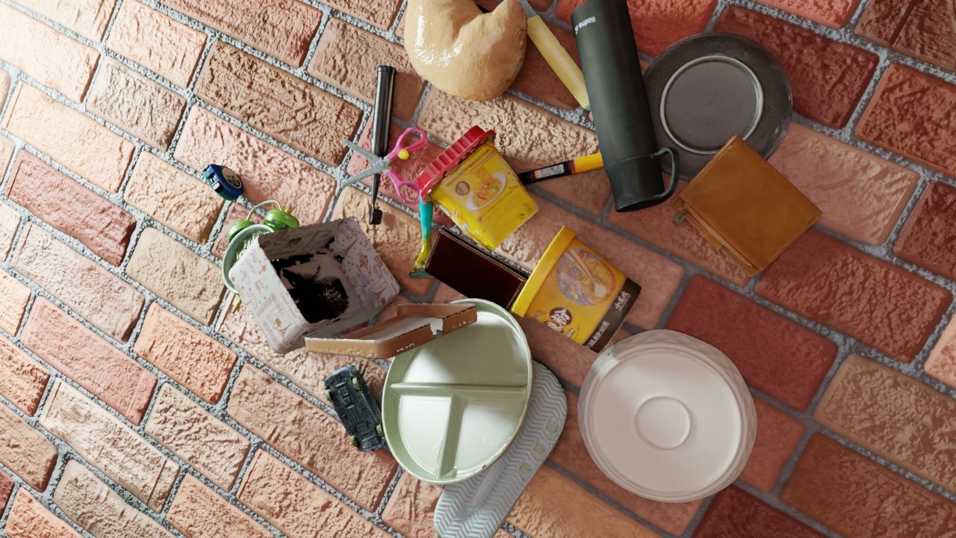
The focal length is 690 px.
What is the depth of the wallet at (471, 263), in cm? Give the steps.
Opposite edges: (432, 246), (519, 293)
True size ≈ 12.3 cm
Apparent size = √((519 - 432)² + (293 - 246)²) = 99 px
Distance = focal length · true size / apparent size = 690 · 12.3 / 99 = 85.7 cm
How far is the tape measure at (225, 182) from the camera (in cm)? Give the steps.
Opposite edges: (207, 165), (241, 194)
True size ≈ 6.5 cm
Apparent size = √((241 - 207)² + (194 - 165)²) = 45 px
Distance = focal length · true size / apparent size = 690 · 6.5 / 45 = 99.7 cm
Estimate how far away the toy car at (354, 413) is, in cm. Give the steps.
Opposite edges: (335, 370), (379, 448)
True size ≈ 12.1 cm
Apparent size = √((379 - 335)² + (448 - 370)²) = 90 px
Distance = focal length · true size / apparent size = 690 · 12.1 / 90 = 92.8 cm
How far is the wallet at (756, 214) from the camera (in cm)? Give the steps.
Opposite edges: (701, 169), (786, 249)
True size ≈ 13.2 cm
Apparent size = √((786 - 701)² + (249 - 169)²) = 117 px
Distance = focal length · true size / apparent size = 690 · 13.2 / 117 = 77.8 cm
